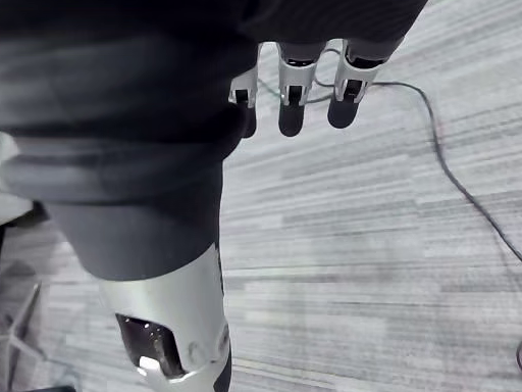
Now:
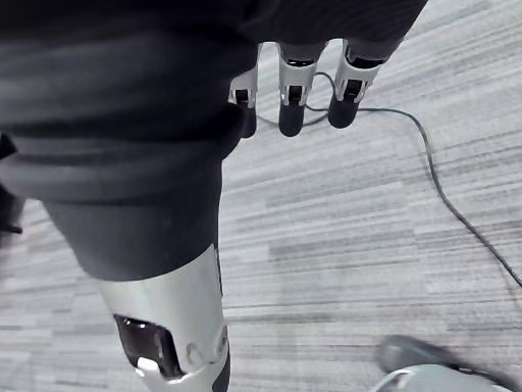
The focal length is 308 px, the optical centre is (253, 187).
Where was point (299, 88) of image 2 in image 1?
on the gripper
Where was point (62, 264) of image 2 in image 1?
hidden
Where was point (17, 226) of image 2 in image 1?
hidden
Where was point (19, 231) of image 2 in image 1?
hidden
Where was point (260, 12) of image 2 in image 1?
on the gripper
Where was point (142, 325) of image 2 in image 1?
on the gripper
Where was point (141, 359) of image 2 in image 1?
on the gripper
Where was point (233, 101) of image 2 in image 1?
on the gripper
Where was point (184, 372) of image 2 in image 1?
on the gripper
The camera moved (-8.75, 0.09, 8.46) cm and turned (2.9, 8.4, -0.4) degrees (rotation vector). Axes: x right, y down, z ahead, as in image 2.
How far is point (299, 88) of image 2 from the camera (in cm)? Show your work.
Same point in image 1: it moves with the camera, so can't triangulate
Estimated depth: about 15.7 cm
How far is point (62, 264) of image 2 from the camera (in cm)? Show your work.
Same point in image 1: hidden, so can't triangulate
Estimated depth: about 99.4 cm
